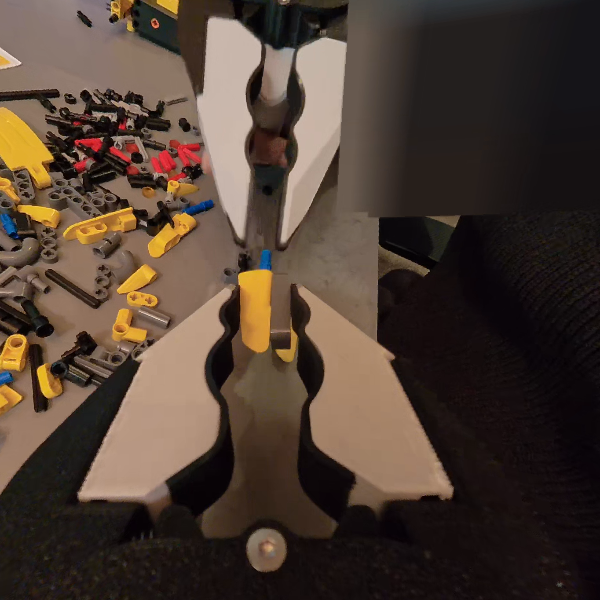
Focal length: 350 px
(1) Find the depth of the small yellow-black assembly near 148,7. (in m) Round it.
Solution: 0.32 meters.
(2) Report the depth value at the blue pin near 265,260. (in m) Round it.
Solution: 0.16 meters.
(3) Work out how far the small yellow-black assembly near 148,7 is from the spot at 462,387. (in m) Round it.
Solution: 0.41 meters.
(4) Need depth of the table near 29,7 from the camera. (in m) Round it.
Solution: 0.30 meters.
